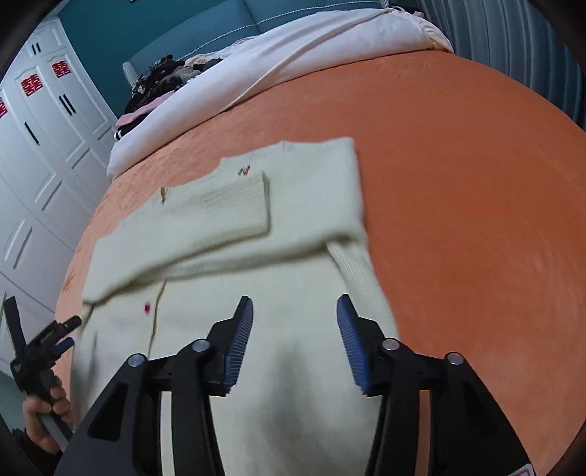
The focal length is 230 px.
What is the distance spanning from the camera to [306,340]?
0.156m

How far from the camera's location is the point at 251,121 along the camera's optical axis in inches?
18.74

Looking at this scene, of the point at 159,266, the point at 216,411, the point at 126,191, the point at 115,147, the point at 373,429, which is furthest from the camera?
the point at 115,147

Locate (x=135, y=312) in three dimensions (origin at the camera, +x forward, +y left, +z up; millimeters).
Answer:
(229, 205, -84)

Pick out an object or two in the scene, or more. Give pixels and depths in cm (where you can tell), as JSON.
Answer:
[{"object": "teal headboard", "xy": [182, 29]}, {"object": "small cherry motif", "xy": [244, 171], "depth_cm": 31.9}, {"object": "ribbed cuff", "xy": [238, 201], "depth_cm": 25.7}]

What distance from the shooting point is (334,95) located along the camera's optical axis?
44.1cm

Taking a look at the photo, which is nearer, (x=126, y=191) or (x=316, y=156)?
(x=316, y=156)

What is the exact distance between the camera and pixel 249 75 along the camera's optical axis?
1.918ft

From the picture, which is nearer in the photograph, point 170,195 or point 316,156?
point 316,156

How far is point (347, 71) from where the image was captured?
21.77 inches

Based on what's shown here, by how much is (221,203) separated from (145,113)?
2.500 feet

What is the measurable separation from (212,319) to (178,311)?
0.159 feet

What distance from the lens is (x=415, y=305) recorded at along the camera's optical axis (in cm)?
15.2

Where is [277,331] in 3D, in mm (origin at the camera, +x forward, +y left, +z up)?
(167, 14, -66)

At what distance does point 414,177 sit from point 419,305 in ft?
0.496

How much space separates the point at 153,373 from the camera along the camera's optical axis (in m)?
0.063

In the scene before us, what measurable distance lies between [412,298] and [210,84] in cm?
81.2

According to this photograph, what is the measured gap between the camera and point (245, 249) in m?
0.221
